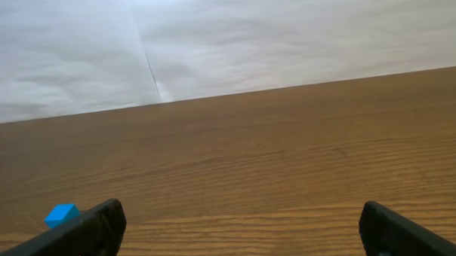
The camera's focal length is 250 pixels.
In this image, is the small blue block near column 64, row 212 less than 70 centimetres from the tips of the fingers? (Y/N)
Y
